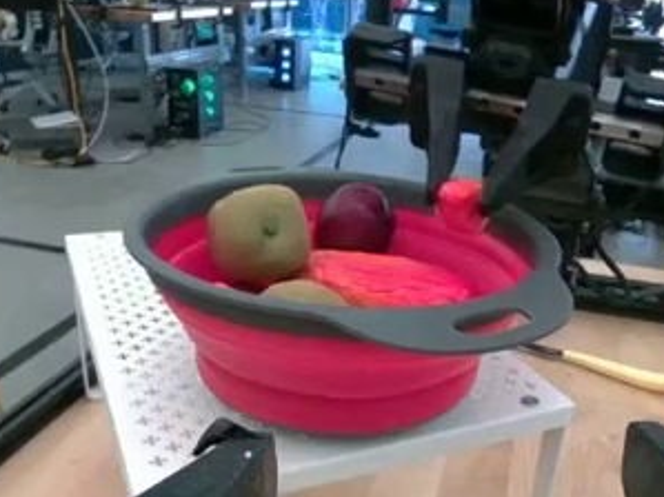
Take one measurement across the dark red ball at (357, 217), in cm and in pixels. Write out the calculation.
Actual size: about 3.9 cm
Edges: (320, 217), (391, 217)
Size in pixels = 391 - 320 = 71 px
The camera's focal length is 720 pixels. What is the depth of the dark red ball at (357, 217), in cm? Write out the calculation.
Depth = focal length * actual size / size in pixels = 720 * 3.9 / 71 = 39.5 cm
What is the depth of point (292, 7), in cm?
532.9
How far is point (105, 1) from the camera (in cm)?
452.1
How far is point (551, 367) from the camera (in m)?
0.69
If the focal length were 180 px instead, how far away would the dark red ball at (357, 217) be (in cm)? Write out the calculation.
Depth = focal length * actual size / size in pixels = 180 * 3.9 / 71 = 9.9 cm
